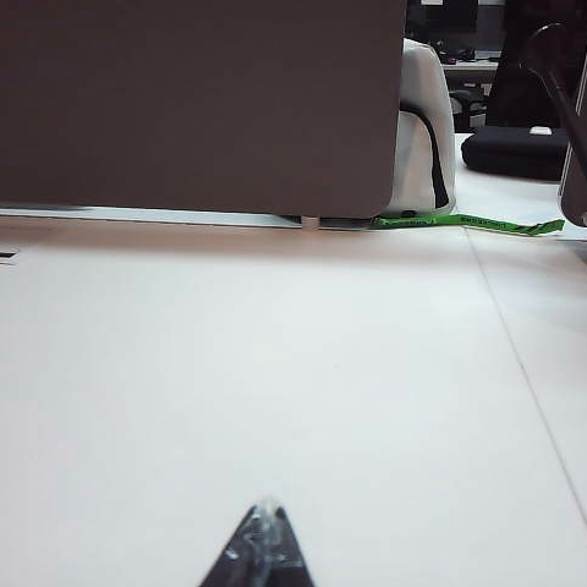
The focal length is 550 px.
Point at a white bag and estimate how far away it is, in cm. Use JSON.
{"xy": [424, 153], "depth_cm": 73.0}
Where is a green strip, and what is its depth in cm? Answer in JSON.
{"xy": [471, 223], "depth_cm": 73.7}
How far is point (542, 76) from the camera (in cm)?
61.3
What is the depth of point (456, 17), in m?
3.485
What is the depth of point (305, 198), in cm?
68.7
